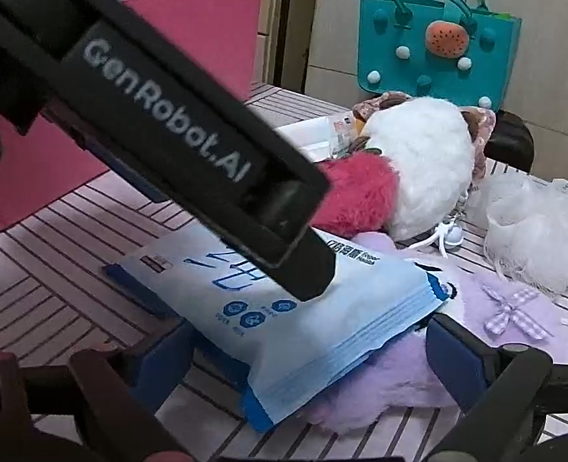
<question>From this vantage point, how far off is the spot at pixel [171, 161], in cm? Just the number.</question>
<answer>7.6</answer>
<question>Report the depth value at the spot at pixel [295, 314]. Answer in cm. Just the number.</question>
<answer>15.1</answer>
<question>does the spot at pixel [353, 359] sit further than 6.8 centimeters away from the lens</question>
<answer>yes</answer>
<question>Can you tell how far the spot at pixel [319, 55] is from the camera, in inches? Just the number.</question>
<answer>44.7</answer>
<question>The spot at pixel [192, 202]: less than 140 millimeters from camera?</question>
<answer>yes</answer>
